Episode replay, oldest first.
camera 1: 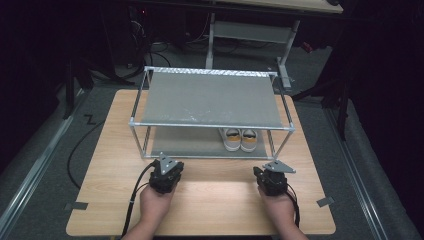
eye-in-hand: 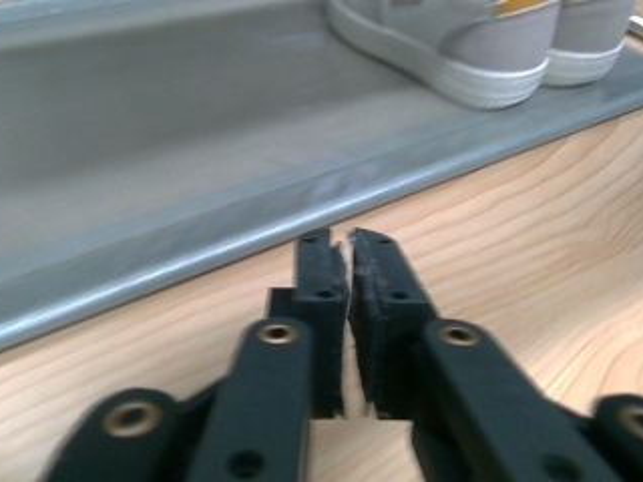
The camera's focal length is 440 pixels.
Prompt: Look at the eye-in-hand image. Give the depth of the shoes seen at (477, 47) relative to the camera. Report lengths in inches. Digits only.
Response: 9.2

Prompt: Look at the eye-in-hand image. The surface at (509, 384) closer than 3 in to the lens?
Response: yes

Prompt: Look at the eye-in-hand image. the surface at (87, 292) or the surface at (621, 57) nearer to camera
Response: surface at (87, 292)

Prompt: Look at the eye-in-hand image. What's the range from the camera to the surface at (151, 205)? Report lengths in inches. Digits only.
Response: 7.5

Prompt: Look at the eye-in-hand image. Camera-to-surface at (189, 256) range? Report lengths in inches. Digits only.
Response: 6.8

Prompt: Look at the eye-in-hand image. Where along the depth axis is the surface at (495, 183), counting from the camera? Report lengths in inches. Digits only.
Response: 8.7

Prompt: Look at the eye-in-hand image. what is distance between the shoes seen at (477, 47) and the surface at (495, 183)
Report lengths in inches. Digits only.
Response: 3.0

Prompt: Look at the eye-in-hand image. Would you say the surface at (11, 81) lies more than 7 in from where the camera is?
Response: yes

